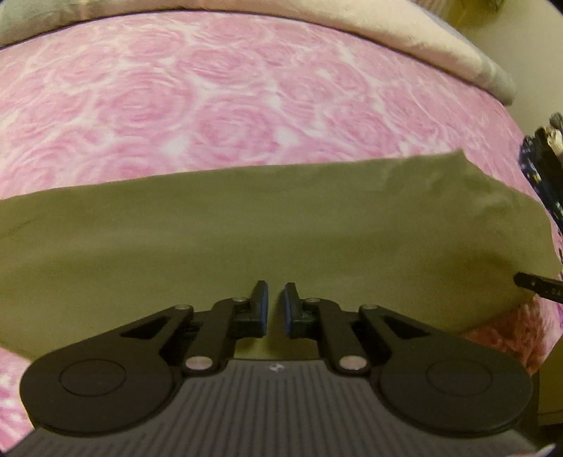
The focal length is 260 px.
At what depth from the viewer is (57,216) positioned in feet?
0.486

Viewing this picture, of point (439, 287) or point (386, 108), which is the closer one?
point (439, 287)

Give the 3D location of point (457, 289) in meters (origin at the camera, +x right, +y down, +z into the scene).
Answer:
(0.168, 0.059, 0.197)

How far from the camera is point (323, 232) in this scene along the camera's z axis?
0.193 m

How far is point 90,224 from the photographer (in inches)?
5.98

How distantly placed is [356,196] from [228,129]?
0.135 meters

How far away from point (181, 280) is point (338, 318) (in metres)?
0.105

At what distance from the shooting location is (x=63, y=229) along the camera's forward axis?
145mm

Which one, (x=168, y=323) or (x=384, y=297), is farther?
(x=384, y=297)

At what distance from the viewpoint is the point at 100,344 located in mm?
59

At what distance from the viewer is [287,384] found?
0.177ft

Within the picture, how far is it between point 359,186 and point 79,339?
0.801ft

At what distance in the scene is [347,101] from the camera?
1.034ft

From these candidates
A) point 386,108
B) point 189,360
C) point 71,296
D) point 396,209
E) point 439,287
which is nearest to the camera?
point 189,360

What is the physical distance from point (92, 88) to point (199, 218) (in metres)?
0.244

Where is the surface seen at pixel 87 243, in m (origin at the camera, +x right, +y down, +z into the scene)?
(-0.129, 0.013, 0.145)

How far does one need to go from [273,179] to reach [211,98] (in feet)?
0.452

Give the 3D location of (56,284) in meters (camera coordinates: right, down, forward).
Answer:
(-0.148, 0.040, 0.127)

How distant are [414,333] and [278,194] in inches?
5.90

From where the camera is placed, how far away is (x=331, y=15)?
0.434 m

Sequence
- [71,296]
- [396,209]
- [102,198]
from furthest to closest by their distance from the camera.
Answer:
[396,209] > [102,198] > [71,296]

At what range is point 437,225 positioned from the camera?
0.741 feet

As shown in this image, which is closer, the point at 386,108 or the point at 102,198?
the point at 102,198
